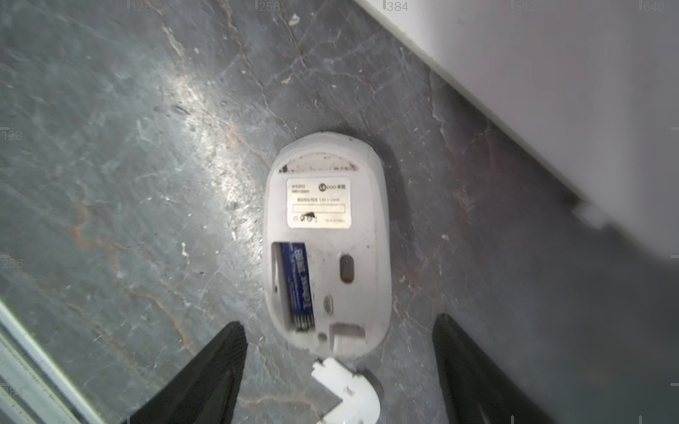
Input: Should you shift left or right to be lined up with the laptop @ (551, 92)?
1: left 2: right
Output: 2: right
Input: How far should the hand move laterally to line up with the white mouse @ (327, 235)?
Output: left 0.3 centimetres
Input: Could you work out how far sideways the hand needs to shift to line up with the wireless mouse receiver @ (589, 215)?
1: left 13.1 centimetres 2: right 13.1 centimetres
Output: 2: right 13.1 centimetres
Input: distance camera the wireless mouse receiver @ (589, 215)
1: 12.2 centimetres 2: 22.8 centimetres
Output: 1: 12.2 centimetres
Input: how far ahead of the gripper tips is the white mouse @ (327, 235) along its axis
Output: 1.8 centimetres
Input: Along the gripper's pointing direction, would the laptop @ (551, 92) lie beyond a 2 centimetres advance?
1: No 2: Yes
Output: 2: Yes
